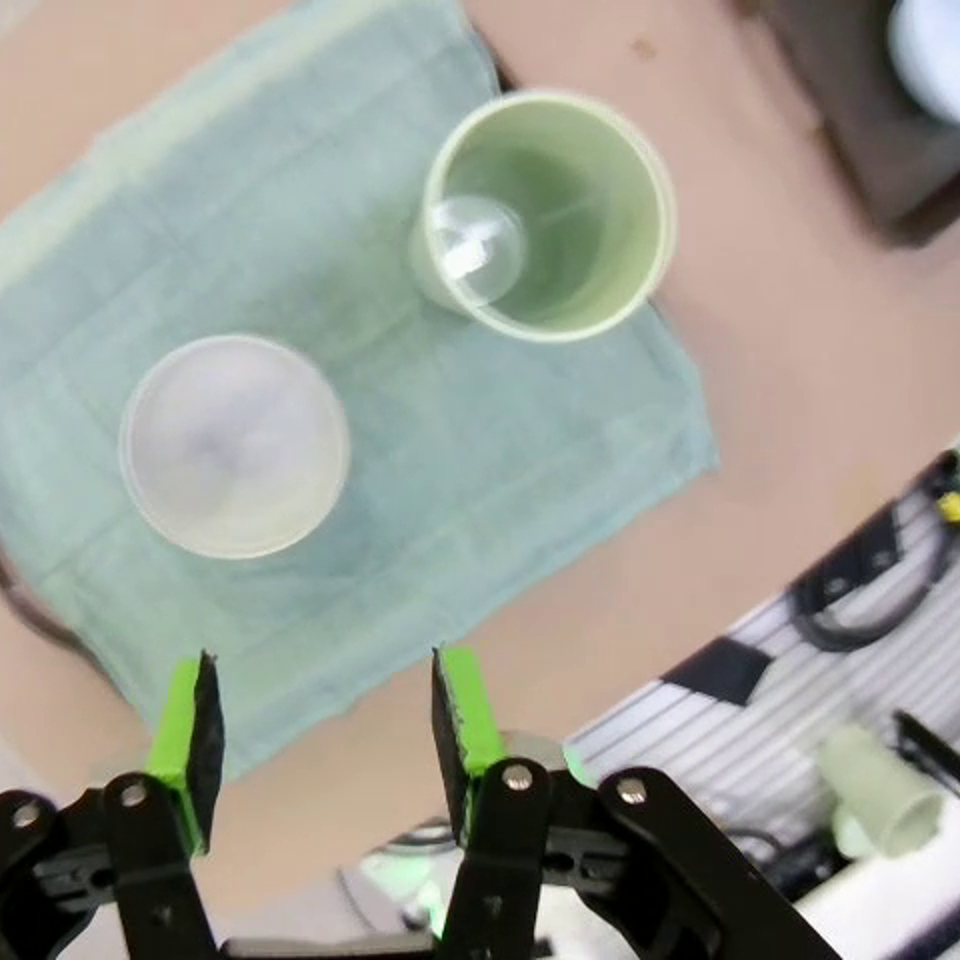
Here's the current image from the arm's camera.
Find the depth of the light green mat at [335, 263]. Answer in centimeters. 38.4cm from the camera.
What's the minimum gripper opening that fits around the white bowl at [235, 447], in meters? The white bowl at [235, 447]: about 0.125m.
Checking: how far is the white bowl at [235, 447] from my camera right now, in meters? The camera is 0.407m from the white bowl at [235, 447].
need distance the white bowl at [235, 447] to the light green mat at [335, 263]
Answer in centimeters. About 11.7cm.
